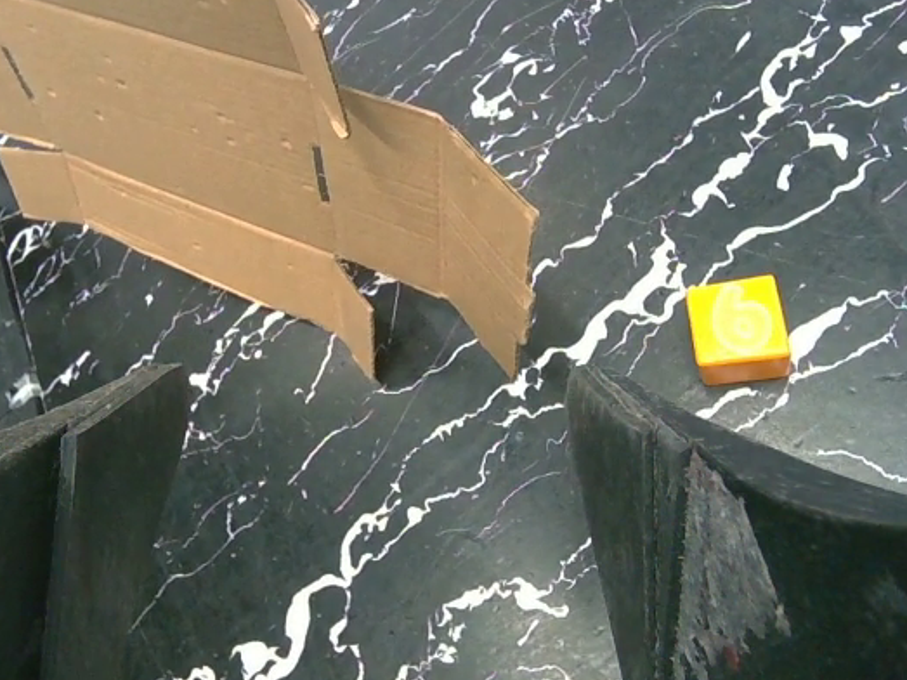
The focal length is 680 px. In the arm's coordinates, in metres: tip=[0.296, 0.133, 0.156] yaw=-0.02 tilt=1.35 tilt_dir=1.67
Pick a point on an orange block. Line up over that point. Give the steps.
Orange block: pixel (737, 318)
Going straight down, the gripper lands at: (545, 485)
Gap right in the picture: about 0.078 m
Gap up in the picture: about 0.042 m
Picture right, in the arm's axes = (cos(yaw), sin(yaw)) = (cos(-0.02), sin(-0.02)) = (1.000, -0.020)
Picture up, in the arm's axes = (-sin(yaw), cos(yaw)) = (0.020, 1.000)
Move = gap right * picture right + gap up * picture up = 0.078 * (1.000, -0.020) + 0.042 * (0.020, 1.000) = (0.079, 0.040) m
Target = tip + move = (0.296, 0.133) + (0.079, 0.040) = (0.375, 0.173) m
Distance to move = sqrt(0.079^2 + 0.040^2) = 0.089 m
Lined up before the move (within 0.02 m)? 0.089 >= 0.02, so no
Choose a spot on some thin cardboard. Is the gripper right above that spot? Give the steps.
Thin cardboard: pixel (97, 19)
Going straight down, the gripper lands at: (545, 485)
Gap right in the picture: about -0.122 m
Gap up in the picture: about 0.165 m
Picture right, in the arm's axes = (cos(yaw), sin(yaw)) = (cos(-0.02), sin(-0.02)) = (1.000, -0.020)
Picture up, in the arm's axes = (-sin(yaw), cos(yaw)) = (0.020, 1.000)
Move = gap right * picture right + gap up * picture up = -0.122 * (1.000, -0.020) + 0.165 * (0.020, 1.000) = (-0.119, 0.167) m
Target = tip + move = (0.296, 0.133) + (-0.119, 0.167) = (0.177, 0.300) m
Distance to move = sqrt((-0.119)^2 + 0.167^2) = 0.205 m
Lined up (within 0.02 m)? 0.205 >= 0.02, so no
